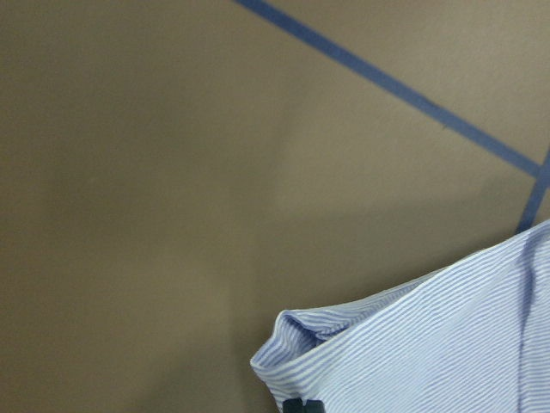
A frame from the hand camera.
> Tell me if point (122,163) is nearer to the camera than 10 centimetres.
No.
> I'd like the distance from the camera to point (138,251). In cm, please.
Close to 22.6 centimetres.
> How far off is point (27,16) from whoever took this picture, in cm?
Roughly 22.5 centimetres.
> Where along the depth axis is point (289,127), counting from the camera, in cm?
I'd say 24.8 centimetres.
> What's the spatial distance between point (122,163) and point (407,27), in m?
Looks like 0.204 metres.
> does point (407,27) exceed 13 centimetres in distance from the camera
Yes.
